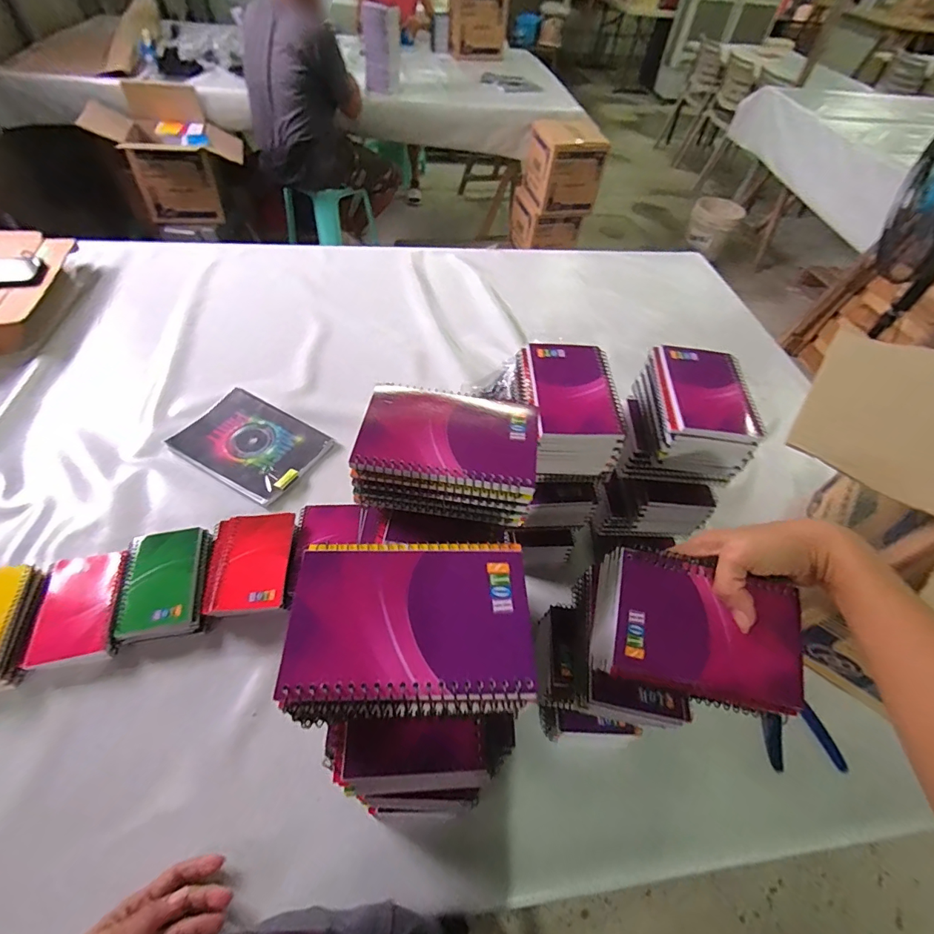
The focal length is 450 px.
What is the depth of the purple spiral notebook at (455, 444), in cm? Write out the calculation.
Edge pixels: (358, 430), (536, 458)
Physical size ≈ 13.4 cm
Size in the image = sqrt((536 - 358)^2 + (458 - 430)^2) = 180 px
Depth = focal length * physical size / size in the image = 450 * 13.4 / 180 = 33.5 cm
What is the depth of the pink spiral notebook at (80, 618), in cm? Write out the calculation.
Edge pixels: (125, 552), (24, 670)
Physical size ≈ 19.1 cm
Size in the image = sqrt((125 - 24)^2 + (670 - 552)^2) = 155 px
Depth = focal length * physical size / size in the image = 450 * 19.1 / 155 = 55.5 cm
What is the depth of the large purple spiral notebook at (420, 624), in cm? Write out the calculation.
Edge pixels: (284, 637), (533, 639)
Physical size ≈ 13.8 cm
Size in the image = sqrt((533 - 284)^2 + (639 - 637)^2) = 249 px
Depth = focal length * physical size / size in the image = 450 * 13.8 / 249 = 24.9 cm
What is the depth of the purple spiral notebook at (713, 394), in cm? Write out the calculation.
Edge pixels: (653, 348), (760, 439)
Physical size ≈ 15.1 cm
Size in the image = sqrt((760 - 653)^2 + (439 - 348)^2) = 140 px
Depth = focal length * physical size / size in the image = 450 * 15.1 / 140 = 48.5 cm
